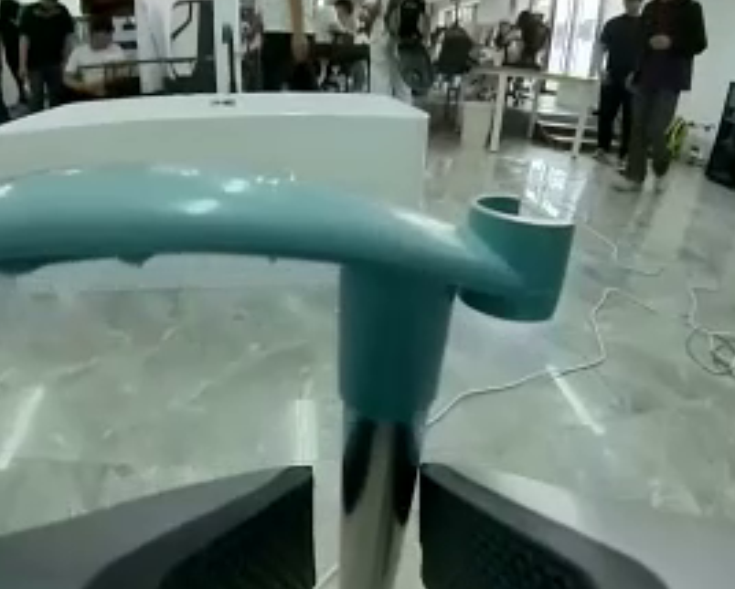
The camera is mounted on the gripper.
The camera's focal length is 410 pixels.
(1) Who's farther from the camera here, the surface at <467, 352> or the surface at <538, 152>?
Solution: surface at <538, 152>
(2) Tell me the distance from the viewpoint to the surface at <703, 510>. Use metres.
Solution: 0.69
(3) How far are the surface at <538, 152> and the surface at <141, 289> from each other in metres?
Solution: 3.78
